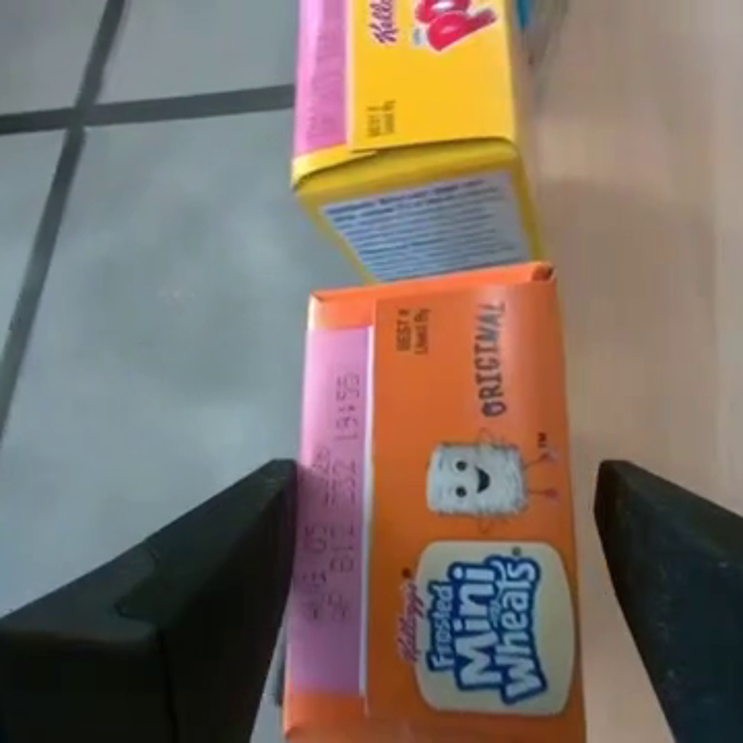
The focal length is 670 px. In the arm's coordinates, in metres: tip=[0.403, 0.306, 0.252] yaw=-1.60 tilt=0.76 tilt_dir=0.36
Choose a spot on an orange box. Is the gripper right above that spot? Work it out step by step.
Orange box: pixel (444, 514)
Going straight down, the gripper lands at: (458, 495)
Gap right in the image ≈ 0.002 m
Gap up in the image ≈ -0.006 m
Image right, in the arm's axes = (cos(yaw), sin(yaw)) = (cos(-1.60), sin(-1.60)) = (-0.029, -1.000)
Image up, in the arm's axes = (-sin(yaw), cos(yaw)) = (1.000, -0.029)
Move = gap right × image right + gap up × image up = 0.002 × (-0.029, -1.000) + (-0.006) × (1.000, -0.029) = (-0.006, -0.002) m
Target = tip + move = (0.403, 0.306) + (-0.006, -0.002) = (0.397, 0.304) m
Distance to move = √((-0.006)² + (-0.002)²) = 0.006 m
Lined up (within 0.02 m)? 0.006 < 0.02, so yes
